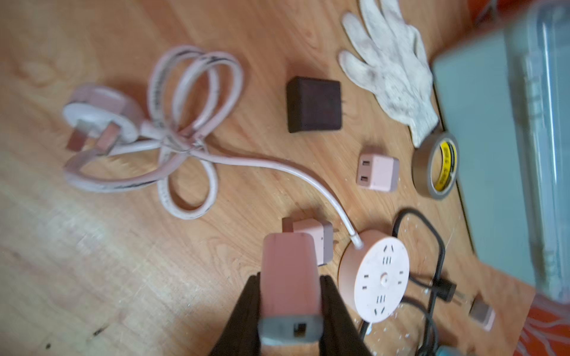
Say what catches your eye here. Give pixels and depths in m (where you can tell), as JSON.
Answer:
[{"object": "round socket", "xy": [374, 274], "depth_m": 0.239}, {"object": "plug", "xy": [288, 265], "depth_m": 0.083}, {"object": "black adapter", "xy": [314, 104], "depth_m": 0.187}, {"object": "coiled cord", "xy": [185, 132]}]

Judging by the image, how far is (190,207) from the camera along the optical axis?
0.169 metres

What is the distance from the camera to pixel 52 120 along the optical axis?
12.7 cm

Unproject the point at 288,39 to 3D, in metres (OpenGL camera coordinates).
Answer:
(0.001, 0.124, -0.198)

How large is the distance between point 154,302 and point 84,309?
0.042 m

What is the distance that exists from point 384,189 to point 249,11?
224 mm

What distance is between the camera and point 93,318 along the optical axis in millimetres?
145

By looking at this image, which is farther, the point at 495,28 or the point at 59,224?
the point at 495,28

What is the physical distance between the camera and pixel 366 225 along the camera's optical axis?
0.267 m

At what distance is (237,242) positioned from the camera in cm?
19.0

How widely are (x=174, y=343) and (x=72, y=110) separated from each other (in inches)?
7.18

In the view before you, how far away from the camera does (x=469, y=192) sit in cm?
34.8

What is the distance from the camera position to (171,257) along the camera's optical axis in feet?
0.542

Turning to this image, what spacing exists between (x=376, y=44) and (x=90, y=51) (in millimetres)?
274

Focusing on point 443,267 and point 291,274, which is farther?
point 443,267

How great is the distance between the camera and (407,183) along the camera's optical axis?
0.985 feet

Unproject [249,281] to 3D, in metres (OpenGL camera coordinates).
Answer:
(-0.017, -0.045, -0.088)

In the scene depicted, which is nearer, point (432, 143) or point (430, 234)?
point (432, 143)
